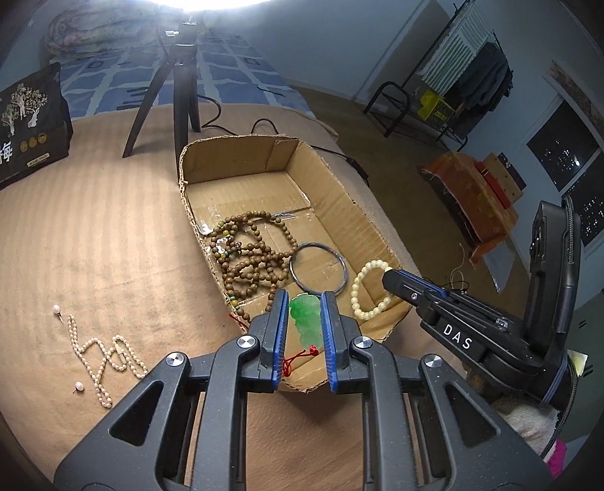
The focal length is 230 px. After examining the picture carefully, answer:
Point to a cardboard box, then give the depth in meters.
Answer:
(332, 196), 0.289 meters

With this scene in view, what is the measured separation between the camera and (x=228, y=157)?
10.46 inches

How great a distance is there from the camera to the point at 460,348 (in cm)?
8.8

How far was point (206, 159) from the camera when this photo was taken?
0.248m

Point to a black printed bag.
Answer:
(30, 124)

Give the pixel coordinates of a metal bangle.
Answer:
[319,270]

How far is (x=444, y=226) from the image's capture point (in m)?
1.201

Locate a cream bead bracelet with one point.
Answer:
(367,291)

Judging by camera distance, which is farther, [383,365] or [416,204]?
[416,204]

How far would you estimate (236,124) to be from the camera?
14.50 inches

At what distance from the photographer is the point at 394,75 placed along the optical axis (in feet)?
5.282

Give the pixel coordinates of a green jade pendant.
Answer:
(306,317)

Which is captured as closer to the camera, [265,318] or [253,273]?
[265,318]

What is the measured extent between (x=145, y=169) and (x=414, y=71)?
5.848 ft

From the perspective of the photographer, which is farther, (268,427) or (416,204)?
(416,204)

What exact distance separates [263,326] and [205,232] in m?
0.167

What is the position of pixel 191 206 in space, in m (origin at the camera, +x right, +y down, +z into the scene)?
(-0.126, -0.037, 0.240)

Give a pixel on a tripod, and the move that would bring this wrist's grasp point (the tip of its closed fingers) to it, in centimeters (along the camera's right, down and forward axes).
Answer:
(177,94), offset (-13.8, -19.2, 6.2)

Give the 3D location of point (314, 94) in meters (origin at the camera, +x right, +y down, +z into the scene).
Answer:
(0.087, -1.064, 1.493)

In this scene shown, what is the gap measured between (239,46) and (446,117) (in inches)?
73.71

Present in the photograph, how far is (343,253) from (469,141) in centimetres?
298.6

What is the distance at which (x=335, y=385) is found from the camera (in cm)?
6.5

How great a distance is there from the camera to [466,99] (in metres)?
1.418
